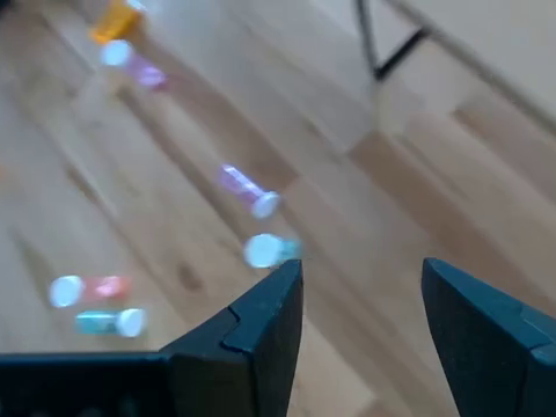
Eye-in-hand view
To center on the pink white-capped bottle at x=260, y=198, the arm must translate left.
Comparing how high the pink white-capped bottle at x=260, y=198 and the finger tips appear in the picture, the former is higher.
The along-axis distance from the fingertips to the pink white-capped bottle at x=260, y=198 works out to 255 mm.
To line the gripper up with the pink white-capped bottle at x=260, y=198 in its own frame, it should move 84 mm to the left and 65 mm down.
